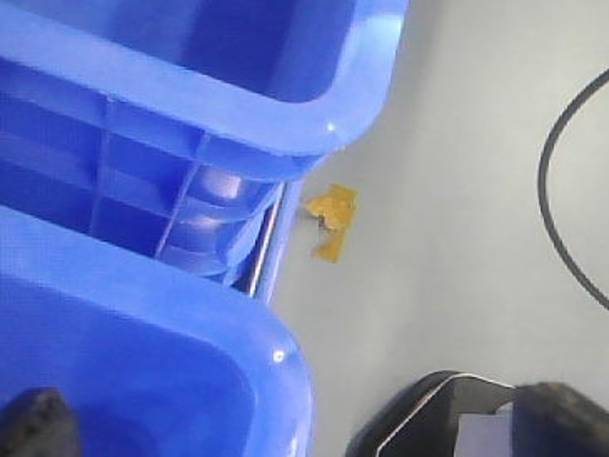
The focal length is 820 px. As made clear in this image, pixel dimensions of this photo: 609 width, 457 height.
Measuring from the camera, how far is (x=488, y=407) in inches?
39.27

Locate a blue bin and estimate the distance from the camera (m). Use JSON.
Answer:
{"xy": [259, 342], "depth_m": 0.201}

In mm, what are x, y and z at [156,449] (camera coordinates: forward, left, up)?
(312, 57, -85)

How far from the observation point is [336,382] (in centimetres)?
106.7

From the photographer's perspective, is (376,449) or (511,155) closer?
(376,449)

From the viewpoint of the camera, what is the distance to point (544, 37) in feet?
4.411

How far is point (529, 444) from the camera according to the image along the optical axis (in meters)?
0.111

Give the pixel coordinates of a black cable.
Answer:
(549, 220)

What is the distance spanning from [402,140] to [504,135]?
0.162 meters

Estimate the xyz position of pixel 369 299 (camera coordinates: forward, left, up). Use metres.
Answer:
(1.119, -0.089, -0.097)

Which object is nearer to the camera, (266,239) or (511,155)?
(266,239)

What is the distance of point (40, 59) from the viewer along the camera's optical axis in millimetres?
205

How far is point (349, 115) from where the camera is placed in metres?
0.225

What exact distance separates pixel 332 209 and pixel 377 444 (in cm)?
33.9

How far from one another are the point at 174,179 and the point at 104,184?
30mm

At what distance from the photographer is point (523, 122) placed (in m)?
1.274

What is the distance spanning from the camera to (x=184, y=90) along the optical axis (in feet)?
0.702

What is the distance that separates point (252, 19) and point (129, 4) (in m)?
0.061

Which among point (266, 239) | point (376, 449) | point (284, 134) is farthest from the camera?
point (376, 449)
